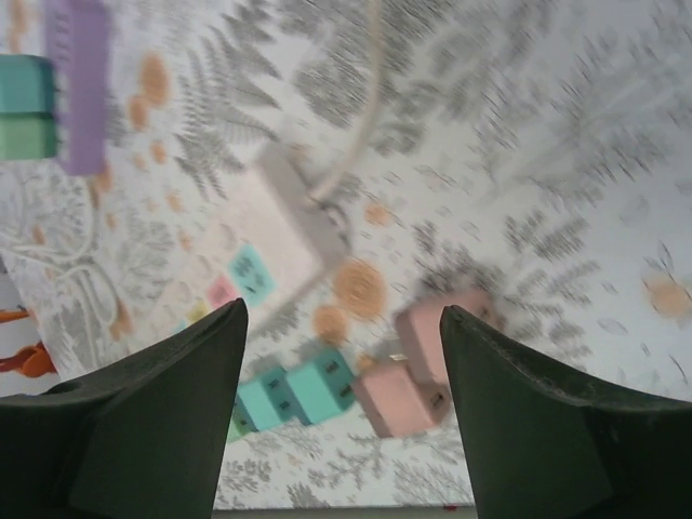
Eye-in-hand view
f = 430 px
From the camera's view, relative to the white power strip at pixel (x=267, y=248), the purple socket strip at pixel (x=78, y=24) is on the left.
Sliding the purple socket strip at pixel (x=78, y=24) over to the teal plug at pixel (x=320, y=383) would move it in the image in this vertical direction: down.
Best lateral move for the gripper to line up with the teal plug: left.
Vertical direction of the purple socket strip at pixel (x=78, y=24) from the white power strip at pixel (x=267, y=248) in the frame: up
